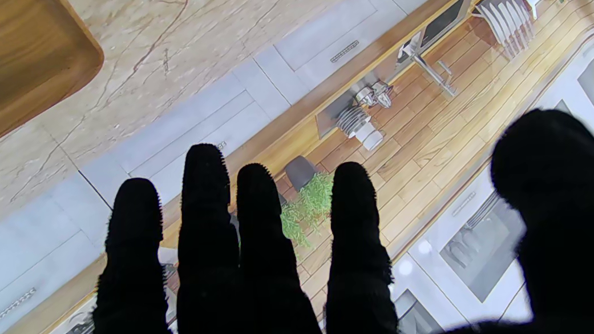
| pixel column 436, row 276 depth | 23 inches |
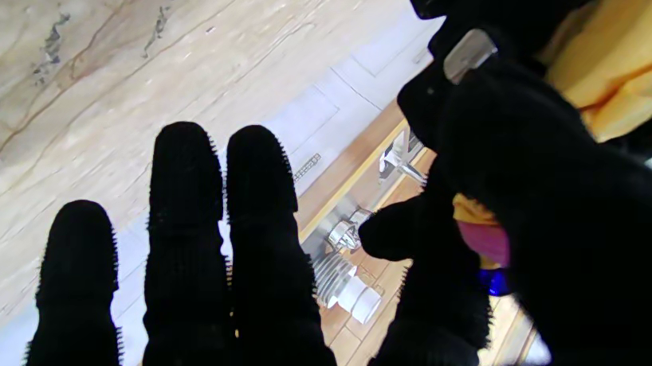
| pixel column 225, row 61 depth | 11 inches |
